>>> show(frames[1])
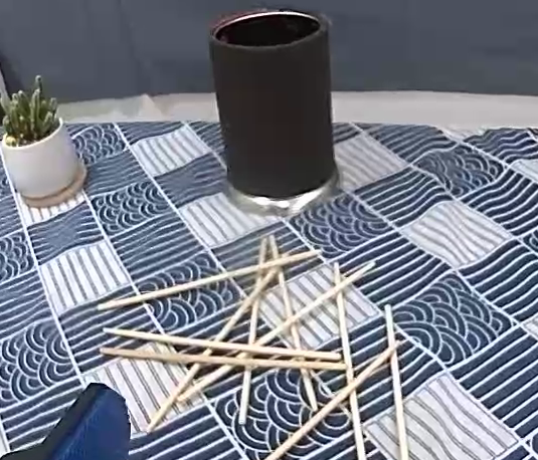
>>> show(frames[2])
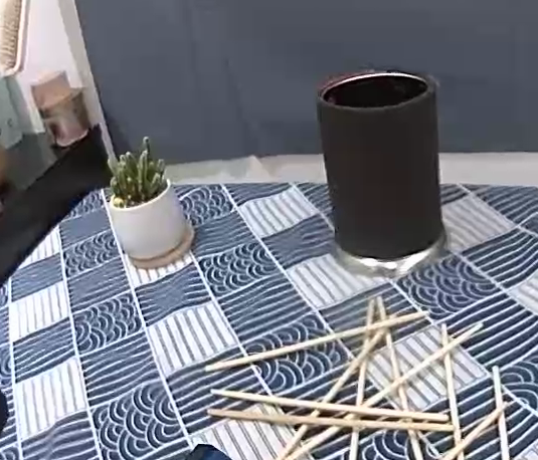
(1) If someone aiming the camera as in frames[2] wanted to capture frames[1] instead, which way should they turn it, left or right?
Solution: right
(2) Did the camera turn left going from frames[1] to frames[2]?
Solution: yes
